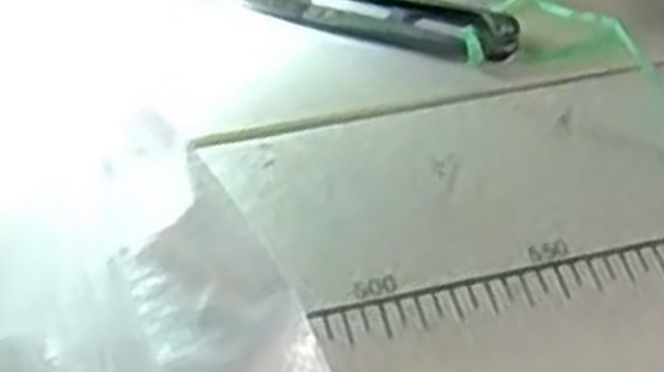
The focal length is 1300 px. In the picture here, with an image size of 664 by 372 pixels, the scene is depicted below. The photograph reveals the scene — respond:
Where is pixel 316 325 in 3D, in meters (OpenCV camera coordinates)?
(-0.004, 0.037, 0.348)

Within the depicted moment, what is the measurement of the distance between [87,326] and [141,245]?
29mm

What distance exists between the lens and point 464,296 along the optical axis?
35.5 cm

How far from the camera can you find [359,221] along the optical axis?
1.212 feet

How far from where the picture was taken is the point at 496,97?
399 mm

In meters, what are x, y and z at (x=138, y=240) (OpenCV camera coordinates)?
(-0.052, 0.014, 0.358)

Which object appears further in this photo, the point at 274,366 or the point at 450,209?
the point at 450,209

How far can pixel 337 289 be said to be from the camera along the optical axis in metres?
0.356

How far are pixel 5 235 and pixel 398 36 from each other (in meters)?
0.133

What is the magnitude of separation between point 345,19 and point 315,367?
12.7 cm

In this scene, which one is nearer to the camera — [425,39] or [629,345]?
[629,345]

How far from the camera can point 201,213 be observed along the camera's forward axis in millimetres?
352

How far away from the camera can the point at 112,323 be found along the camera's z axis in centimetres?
33.9

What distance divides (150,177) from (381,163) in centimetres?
6.6

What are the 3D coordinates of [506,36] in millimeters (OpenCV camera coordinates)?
(55, -47, 404)

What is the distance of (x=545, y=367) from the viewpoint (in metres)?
0.352

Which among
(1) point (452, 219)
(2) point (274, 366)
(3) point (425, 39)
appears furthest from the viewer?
(3) point (425, 39)

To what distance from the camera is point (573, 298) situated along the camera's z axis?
0.354m

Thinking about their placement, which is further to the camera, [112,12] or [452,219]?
[112,12]

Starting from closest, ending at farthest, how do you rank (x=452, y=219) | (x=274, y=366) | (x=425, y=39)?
(x=274, y=366)
(x=452, y=219)
(x=425, y=39)

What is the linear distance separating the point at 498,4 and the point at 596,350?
0.126m

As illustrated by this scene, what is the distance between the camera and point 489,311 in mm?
352

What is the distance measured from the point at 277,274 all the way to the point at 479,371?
0.060 meters
